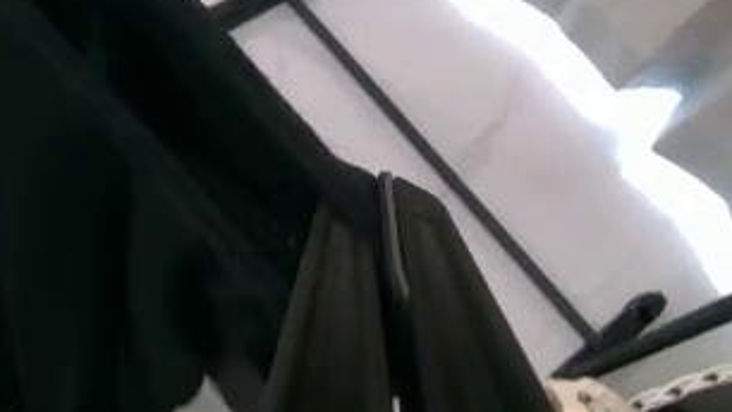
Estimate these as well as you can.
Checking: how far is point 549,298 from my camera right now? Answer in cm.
109.8 cm.

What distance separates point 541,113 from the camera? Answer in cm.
122.3 cm.

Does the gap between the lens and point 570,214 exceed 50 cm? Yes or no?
Yes.

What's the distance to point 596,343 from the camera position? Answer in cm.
107.2 cm.

